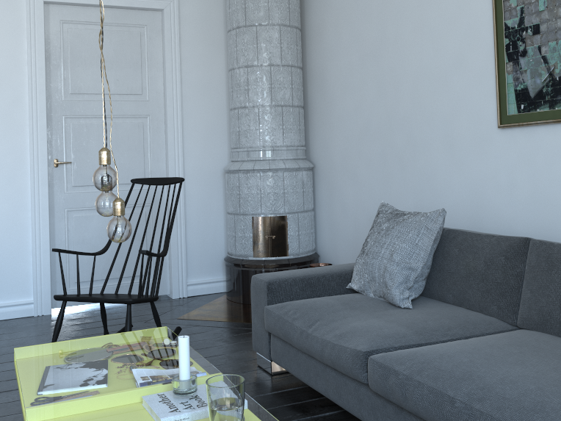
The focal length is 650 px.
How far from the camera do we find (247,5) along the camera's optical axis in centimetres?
488

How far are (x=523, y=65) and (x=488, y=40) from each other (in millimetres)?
291

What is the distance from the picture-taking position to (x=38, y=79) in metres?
4.77

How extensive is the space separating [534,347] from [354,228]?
2.41 metres

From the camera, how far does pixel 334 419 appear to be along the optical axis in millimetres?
2814

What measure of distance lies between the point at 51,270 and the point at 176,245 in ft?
3.15

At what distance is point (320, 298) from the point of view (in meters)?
3.30

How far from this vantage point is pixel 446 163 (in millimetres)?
3752

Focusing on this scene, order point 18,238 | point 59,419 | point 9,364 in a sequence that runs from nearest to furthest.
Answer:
point 9,364
point 18,238
point 59,419

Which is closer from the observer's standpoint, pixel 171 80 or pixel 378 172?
pixel 378 172

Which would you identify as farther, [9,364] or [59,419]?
[59,419]

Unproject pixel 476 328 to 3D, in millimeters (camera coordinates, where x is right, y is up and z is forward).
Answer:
(812, -484, 2734)

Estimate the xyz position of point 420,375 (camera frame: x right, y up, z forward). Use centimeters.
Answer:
(46, -54, 220)

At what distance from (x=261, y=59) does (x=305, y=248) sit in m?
1.50

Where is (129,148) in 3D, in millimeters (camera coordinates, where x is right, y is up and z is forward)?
(-1211, 495, 5169)

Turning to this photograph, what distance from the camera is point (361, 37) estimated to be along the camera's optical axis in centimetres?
446

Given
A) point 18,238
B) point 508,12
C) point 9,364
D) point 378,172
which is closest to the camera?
point 508,12

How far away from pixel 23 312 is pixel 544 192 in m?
3.70

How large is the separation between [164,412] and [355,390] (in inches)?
300

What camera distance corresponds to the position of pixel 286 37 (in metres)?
4.93

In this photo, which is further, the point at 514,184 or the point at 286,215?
the point at 286,215

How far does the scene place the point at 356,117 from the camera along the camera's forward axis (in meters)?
4.60

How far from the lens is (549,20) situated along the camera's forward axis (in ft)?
9.77
